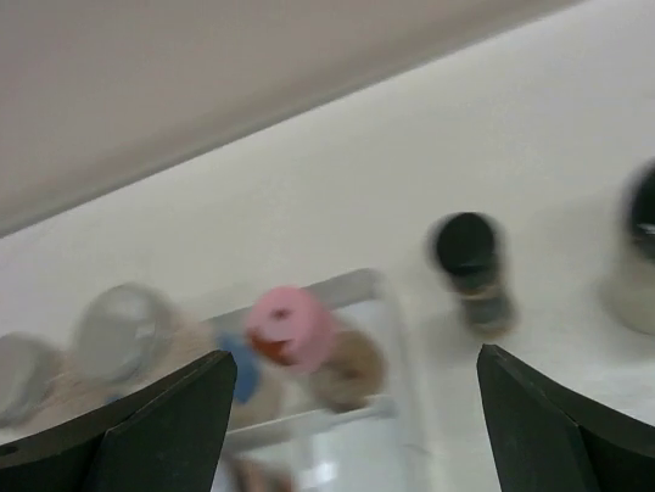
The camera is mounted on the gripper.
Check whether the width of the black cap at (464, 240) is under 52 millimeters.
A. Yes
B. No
A
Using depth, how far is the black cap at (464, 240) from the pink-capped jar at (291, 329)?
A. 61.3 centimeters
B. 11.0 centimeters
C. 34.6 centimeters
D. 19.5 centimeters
B
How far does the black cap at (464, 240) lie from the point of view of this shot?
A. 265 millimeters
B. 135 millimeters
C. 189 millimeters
A
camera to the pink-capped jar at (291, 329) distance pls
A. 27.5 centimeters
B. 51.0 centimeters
A
